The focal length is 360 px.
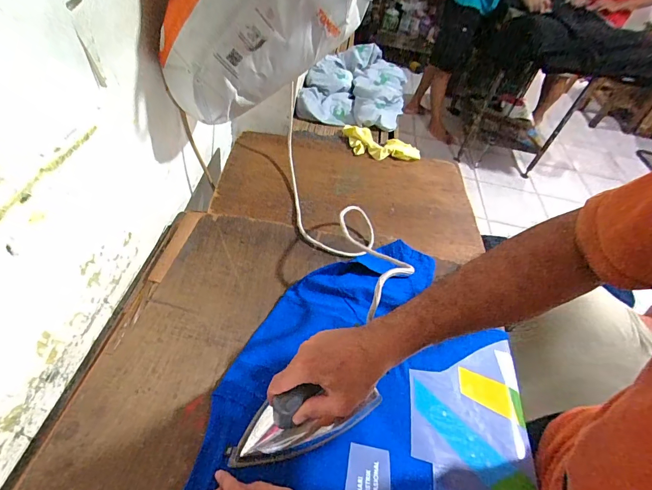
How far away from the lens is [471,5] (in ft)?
7.87

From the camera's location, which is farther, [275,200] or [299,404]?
[275,200]

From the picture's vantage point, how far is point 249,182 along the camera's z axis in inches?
31.11

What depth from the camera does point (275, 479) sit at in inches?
16.45

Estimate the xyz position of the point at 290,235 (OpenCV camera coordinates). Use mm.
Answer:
(-73, -17, 704)

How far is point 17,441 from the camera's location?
0.40 metres

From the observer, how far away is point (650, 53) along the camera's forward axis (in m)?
1.82

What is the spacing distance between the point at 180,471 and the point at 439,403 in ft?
1.19

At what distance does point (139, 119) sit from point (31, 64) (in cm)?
21.2

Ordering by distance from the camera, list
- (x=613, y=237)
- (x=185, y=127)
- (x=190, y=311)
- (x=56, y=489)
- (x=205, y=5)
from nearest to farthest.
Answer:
(x=613, y=237)
(x=56, y=489)
(x=205, y=5)
(x=190, y=311)
(x=185, y=127)

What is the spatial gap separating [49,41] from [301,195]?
510 mm

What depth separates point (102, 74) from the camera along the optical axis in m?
0.42

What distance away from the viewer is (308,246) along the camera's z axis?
0.69 m

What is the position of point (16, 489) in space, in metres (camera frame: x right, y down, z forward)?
(-0.352, 0.278, 0.365)

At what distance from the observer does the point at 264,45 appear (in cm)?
50.7

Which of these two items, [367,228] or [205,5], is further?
[367,228]

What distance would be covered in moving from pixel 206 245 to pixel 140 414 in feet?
1.01

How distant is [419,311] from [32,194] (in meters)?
0.42

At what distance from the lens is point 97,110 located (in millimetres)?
427

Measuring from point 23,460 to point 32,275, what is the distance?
10.19 inches

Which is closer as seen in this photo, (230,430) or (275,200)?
(230,430)

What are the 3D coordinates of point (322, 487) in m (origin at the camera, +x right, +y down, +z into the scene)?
(-0.006, 0.295, 0.424)

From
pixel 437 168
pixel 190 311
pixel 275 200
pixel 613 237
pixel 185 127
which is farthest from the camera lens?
pixel 437 168
